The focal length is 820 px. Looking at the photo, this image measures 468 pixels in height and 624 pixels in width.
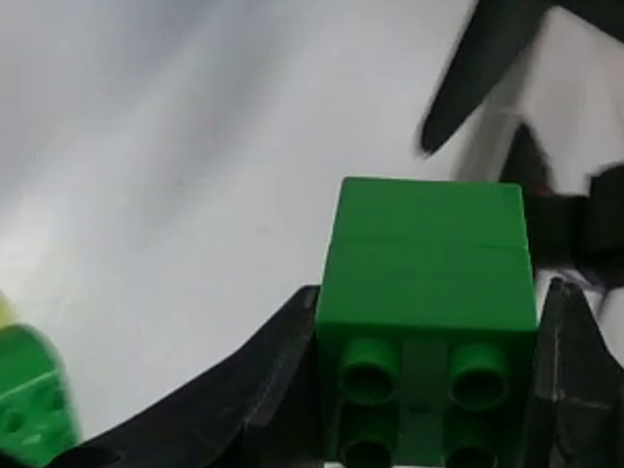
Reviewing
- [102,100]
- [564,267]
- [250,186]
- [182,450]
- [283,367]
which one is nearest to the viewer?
[182,450]

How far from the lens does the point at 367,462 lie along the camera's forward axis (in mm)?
134

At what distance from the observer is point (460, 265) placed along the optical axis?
128 mm

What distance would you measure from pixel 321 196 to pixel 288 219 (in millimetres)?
34

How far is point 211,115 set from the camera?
41.2 cm

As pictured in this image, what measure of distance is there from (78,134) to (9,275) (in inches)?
2.56

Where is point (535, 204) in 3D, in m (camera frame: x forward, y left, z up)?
(0.630, -0.177, 0.023)

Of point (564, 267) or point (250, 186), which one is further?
point (564, 267)

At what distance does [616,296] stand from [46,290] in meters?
0.70

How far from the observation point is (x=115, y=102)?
36.7 cm

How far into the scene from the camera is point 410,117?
0.56 meters

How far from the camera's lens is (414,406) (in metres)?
0.13

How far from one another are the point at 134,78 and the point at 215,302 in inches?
4.47

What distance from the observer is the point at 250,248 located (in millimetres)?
432

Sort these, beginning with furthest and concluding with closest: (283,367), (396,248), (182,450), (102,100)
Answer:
1. (102,100)
2. (396,248)
3. (283,367)
4. (182,450)

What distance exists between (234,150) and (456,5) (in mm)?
283

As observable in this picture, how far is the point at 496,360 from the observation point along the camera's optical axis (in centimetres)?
11.7

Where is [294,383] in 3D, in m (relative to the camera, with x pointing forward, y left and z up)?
(0.106, 0.002, -0.019)

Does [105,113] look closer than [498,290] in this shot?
No

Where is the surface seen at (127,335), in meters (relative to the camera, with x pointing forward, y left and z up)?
(0.368, 0.079, -0.044)

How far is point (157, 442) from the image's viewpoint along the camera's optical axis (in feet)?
0.28

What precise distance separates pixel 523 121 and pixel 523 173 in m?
0.05
